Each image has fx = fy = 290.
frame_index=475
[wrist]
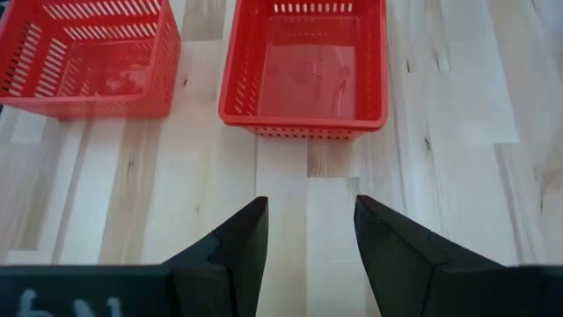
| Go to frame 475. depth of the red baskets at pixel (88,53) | 304 mm. |
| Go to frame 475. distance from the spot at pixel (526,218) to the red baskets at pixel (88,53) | 433 mm. |
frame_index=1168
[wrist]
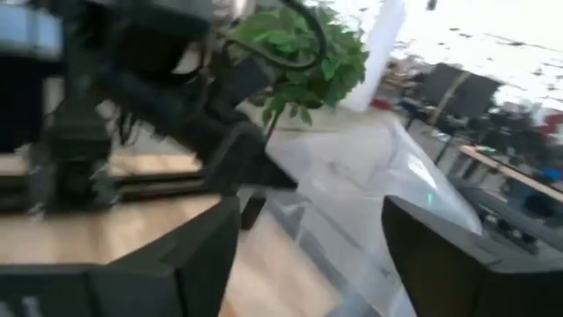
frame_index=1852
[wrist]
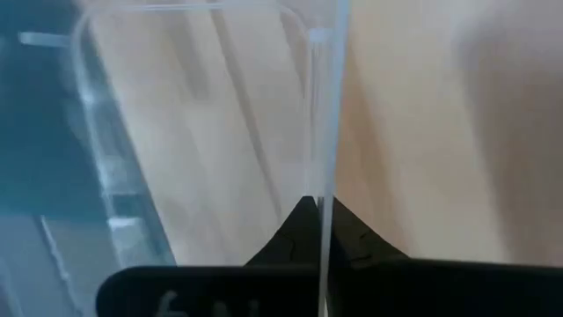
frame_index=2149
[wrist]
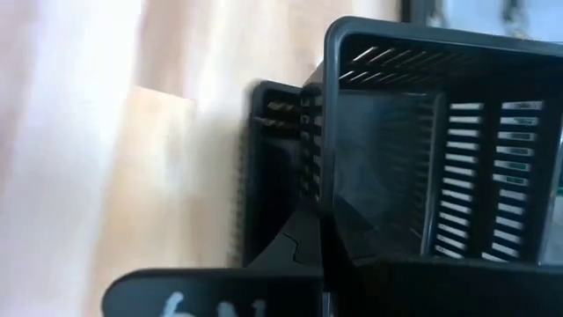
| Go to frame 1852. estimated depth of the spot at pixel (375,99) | 168 mm. |
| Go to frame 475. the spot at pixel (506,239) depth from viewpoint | 214 mm. |
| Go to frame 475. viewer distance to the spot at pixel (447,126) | 244 mm. |
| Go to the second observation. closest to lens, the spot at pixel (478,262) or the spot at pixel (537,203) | The spot at pixel (478,262). |
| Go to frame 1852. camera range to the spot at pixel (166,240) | 235 mm. |
